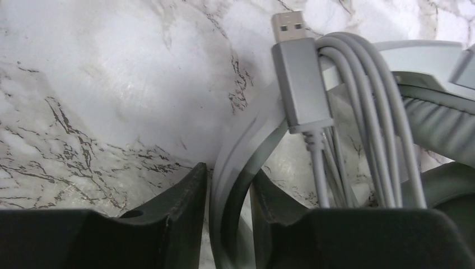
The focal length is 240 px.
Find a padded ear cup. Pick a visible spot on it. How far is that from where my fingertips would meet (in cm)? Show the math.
Where the fingertips would meet: at (227, 168), depth ≈ 14.9 cm
Padded ear cup: at (441, 112), depth ≈ 12.2 cm
Forward = object depth - fingertip depth = 12.2 - 14.9 = -2.7 cm
Right of the fingertips ≈ 10.9 cm
Down from the fingertips ≈ -3.1 cm
Distance = √(forward² + right² + down²) = √((-2.7)² + 10.9² + (-3.1)²) = 11.6 cm
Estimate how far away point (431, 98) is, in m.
0.12
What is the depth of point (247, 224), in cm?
16.3
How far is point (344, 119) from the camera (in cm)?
18.1
